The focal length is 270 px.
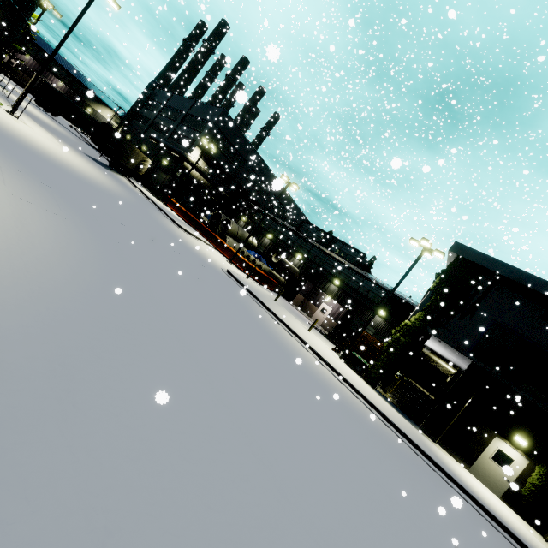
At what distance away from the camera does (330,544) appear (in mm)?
4000

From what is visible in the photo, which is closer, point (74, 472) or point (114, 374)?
point (74, 472)

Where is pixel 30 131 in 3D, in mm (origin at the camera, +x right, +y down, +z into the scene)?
(-15823, -9260, 17797)

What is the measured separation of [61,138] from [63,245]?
27.1 meters

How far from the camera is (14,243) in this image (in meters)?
5.32

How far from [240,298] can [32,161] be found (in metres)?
11.1

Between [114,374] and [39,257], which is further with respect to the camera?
[39,257]

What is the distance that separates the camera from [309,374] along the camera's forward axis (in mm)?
11375

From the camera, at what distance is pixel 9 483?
224 cm

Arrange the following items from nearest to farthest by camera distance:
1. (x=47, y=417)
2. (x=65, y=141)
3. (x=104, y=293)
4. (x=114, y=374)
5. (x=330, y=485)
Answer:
(x=47, y=417) → (x=114, y=374) → (x=330, y=485) → (x=104, y=293) → (x=65, y=141)

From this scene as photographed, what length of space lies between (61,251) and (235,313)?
269 inches

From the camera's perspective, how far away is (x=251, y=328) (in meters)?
11.6

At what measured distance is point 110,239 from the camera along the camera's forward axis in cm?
946

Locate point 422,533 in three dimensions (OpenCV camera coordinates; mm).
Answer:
(3310, 5772, 6105)

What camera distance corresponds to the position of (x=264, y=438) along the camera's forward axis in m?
5.18

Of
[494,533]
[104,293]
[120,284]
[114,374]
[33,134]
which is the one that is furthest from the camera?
[33,134]

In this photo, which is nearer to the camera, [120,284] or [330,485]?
[330,485]

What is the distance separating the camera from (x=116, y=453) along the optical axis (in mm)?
3051

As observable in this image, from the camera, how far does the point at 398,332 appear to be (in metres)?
17.8

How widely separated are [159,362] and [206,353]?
1.75 meters

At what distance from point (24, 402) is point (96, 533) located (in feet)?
4.91

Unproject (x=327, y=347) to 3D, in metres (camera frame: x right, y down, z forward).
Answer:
(3.95, 5.40, 20.20)

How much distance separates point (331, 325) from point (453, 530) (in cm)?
2459
